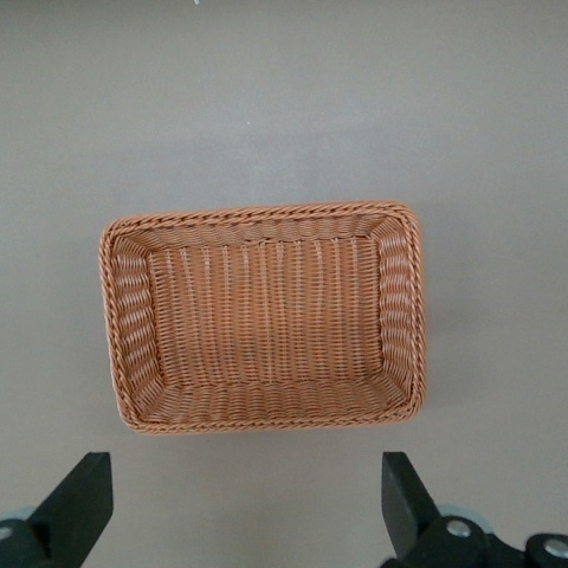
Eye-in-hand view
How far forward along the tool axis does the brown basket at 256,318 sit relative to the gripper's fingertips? 39 cm
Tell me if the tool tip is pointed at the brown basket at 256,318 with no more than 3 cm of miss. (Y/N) Y
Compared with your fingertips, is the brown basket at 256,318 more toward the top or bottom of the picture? top
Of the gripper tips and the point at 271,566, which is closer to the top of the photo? the gripper tips
